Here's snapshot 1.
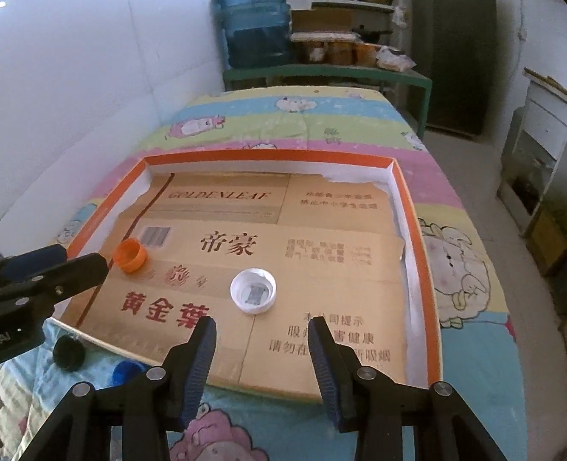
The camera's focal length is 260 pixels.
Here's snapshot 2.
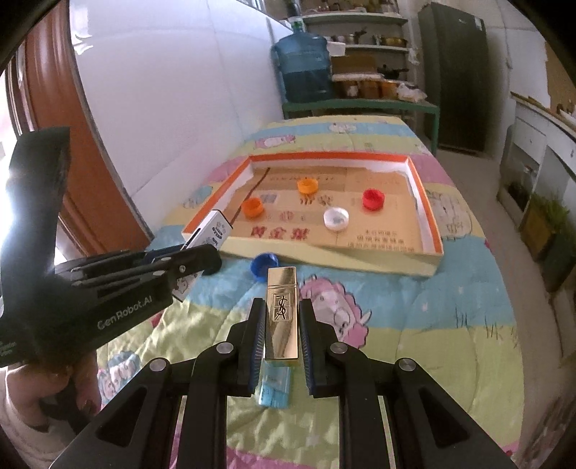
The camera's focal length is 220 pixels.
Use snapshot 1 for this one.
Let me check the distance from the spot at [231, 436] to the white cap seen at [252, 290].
9.9 cm.
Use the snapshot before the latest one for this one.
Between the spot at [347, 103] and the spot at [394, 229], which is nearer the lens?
The spot at [394, 229].
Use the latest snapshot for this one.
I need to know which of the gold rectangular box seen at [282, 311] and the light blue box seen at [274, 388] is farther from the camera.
The light blue box.
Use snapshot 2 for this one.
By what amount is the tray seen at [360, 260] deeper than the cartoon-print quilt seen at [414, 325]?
4.3 cm.
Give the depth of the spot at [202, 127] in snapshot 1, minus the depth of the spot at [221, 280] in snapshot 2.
19.7 cm.
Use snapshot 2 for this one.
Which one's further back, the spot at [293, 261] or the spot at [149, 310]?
The spot at [293, 261].
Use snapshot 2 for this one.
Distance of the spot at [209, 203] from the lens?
31.4 cm.
